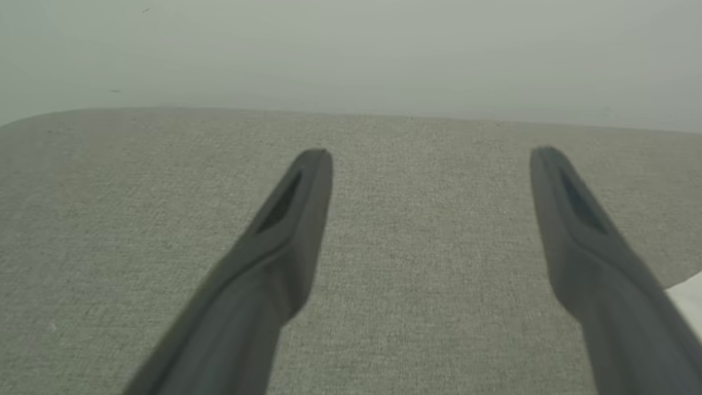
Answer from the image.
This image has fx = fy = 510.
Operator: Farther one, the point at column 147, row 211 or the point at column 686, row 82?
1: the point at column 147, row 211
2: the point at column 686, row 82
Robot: 2
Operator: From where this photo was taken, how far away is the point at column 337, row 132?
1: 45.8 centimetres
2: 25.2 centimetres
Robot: 1
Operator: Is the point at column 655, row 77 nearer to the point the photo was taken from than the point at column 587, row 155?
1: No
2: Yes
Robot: 1
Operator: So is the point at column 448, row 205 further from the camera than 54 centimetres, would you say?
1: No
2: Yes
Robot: 1
